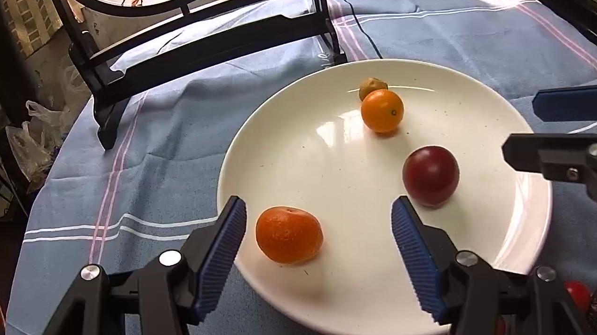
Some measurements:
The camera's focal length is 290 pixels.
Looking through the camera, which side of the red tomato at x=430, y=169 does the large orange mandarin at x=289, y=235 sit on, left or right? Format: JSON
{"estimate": "left"}
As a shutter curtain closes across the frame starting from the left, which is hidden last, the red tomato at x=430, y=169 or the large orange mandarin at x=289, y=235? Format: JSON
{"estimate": "the red tomato"}
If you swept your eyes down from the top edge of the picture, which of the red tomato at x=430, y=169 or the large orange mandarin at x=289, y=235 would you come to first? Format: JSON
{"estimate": "the red tomato"}
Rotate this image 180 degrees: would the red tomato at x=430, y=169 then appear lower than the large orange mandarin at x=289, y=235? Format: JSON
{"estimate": "yes"}
